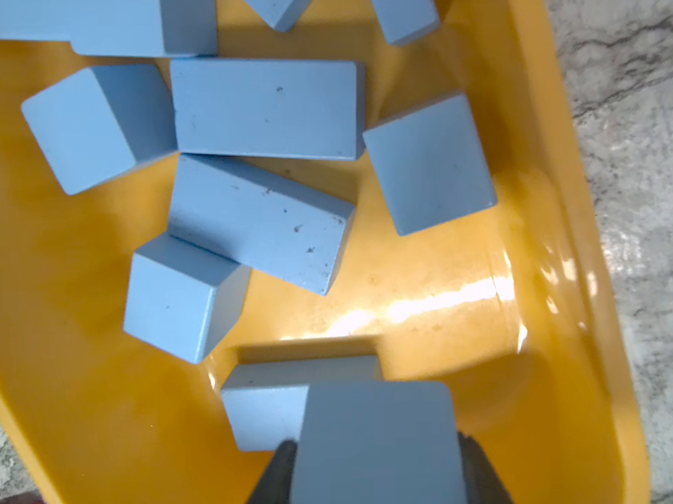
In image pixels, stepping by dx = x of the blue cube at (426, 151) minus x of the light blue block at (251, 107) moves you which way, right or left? right
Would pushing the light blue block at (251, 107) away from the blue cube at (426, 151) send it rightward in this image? no
